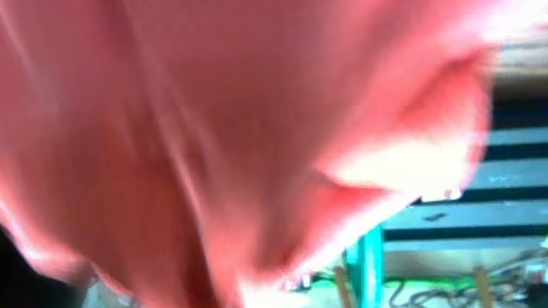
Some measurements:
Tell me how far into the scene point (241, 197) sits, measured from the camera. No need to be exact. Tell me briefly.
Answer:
Estimated at 4 inches.
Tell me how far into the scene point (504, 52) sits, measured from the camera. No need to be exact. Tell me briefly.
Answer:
Estimated at 7 inches.
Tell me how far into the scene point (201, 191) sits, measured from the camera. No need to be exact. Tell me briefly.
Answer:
Estimated at 4 inches.
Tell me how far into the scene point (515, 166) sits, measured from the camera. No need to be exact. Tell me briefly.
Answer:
Estimated at 7 inches.
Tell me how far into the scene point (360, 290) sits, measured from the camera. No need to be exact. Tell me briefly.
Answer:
Estimated at 7 inches.
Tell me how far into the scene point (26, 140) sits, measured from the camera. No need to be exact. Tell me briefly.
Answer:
Estimated at 4 inches.
